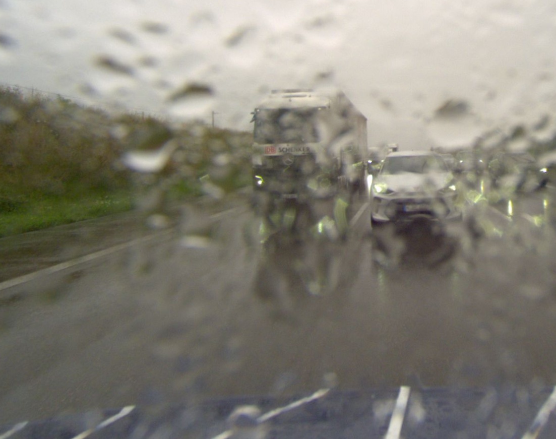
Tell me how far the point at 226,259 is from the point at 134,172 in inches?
661

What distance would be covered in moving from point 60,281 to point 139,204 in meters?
10.0

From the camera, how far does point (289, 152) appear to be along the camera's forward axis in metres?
14.6

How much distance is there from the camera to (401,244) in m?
8.33

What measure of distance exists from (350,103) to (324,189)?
6747 mm

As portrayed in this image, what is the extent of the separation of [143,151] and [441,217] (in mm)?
19720

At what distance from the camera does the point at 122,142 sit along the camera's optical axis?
81.4 ft

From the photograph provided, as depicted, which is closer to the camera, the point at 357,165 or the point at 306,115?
the point at 306,115

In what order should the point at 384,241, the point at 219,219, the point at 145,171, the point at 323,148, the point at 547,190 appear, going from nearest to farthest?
the point at 384,241
the point at 219,219
the point at 323,148
the point at 547,190
the point at 145,171

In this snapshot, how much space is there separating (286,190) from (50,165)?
985 centimetres

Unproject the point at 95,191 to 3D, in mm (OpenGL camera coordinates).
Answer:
(-6644, 1241, -20628)

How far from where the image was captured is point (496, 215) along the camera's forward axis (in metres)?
10.5

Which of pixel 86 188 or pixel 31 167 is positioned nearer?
pixel 31 167

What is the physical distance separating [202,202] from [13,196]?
6374mm

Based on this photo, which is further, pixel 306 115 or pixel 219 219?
pixel 306 115

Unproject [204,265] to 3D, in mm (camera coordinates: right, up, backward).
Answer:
(-1009, -682, -8003)

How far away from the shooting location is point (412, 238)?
8.20 meters

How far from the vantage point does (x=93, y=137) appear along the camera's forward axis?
79.5 feet

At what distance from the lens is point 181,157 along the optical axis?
30.8 m

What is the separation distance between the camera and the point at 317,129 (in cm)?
1557

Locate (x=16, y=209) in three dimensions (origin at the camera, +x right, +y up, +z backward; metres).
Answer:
(-7.07, 0.45, -15.91)

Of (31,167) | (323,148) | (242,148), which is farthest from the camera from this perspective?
(242,148)

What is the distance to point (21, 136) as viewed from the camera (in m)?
19.5
